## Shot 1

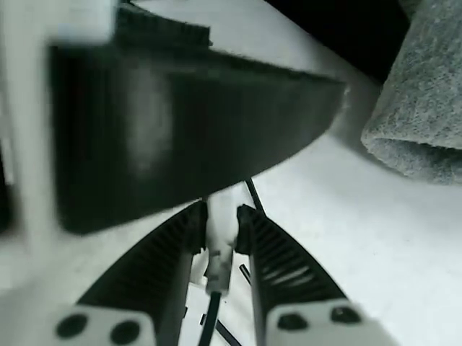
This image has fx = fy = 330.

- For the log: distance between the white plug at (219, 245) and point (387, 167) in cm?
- 26.5 centimeters
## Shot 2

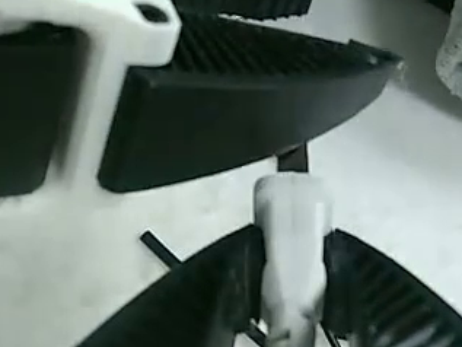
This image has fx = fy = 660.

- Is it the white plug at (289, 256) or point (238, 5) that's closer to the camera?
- the white plug at (289, 256)
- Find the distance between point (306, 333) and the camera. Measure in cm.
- 11.8 centimeters
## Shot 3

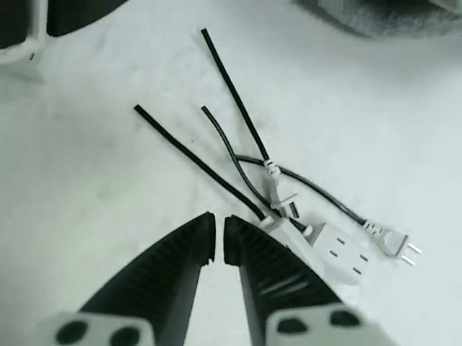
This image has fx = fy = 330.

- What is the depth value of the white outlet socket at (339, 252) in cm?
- 25.7 centimeters
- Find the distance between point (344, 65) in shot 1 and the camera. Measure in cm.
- 39.6 centimeters
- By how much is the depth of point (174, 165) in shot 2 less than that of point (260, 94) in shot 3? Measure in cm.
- 18.2 centimeters
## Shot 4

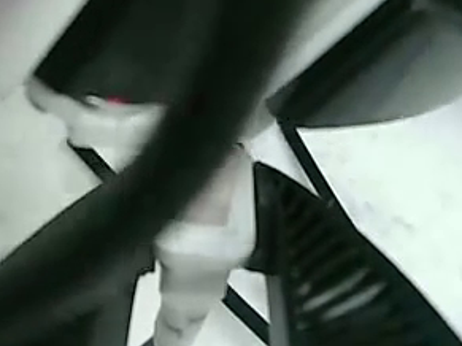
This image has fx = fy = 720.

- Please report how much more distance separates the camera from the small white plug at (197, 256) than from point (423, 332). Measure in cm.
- 2.5 centimeters
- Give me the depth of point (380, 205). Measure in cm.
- 27.5 centimeters
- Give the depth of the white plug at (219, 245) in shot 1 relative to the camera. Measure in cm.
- 12.5 centimeters
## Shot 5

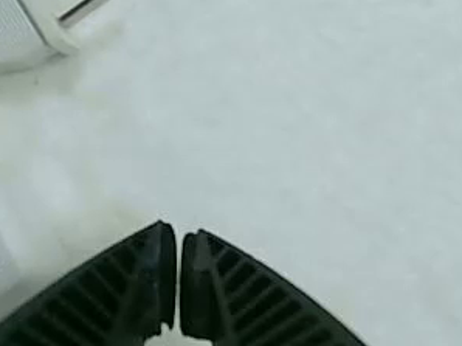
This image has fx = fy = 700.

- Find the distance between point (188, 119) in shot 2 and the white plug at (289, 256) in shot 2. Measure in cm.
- 3.4 centimeters
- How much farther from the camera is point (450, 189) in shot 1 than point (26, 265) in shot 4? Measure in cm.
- 22.9 centimeters
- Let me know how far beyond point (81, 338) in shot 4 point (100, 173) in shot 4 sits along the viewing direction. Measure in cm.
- 14.3 centimeters
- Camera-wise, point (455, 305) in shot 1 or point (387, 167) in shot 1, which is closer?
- point (455, 305) in shot 1
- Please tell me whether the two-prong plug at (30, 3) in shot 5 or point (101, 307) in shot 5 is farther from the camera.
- the two-prong plug at (30, 3) in shot 5
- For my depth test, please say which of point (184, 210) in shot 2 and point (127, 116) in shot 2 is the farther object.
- point (184, 210) in shot 2
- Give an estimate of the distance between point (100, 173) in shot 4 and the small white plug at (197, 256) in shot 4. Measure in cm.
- 12.6 centimeters
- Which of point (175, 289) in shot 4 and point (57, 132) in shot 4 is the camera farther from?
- point (57, 132) in shot 4
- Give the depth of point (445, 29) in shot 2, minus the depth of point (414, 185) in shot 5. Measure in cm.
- 30.8 centimeters
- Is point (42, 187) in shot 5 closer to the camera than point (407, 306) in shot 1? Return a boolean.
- true
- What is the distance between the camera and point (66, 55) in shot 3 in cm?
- 25.6 centimeters
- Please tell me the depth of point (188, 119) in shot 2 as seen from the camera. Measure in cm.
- 10.4 centimeters
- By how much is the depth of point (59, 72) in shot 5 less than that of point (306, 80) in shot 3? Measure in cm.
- 14.6 centimeters
